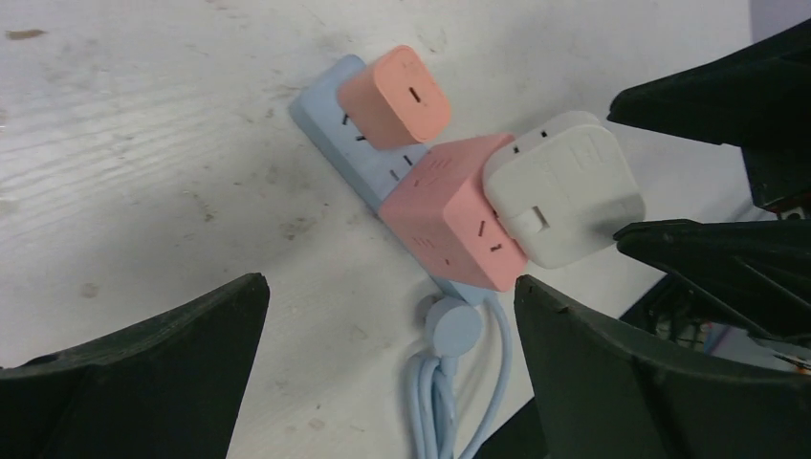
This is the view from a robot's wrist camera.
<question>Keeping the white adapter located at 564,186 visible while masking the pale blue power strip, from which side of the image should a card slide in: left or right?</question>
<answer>Left</answer>
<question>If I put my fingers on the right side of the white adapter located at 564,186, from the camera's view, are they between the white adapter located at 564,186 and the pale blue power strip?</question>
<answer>No</answer>
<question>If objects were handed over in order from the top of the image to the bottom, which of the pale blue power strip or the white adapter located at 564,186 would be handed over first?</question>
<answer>The pale blue power strip</answer>
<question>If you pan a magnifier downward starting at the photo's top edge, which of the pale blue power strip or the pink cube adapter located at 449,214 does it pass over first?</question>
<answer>The pale blue power strip</answer>
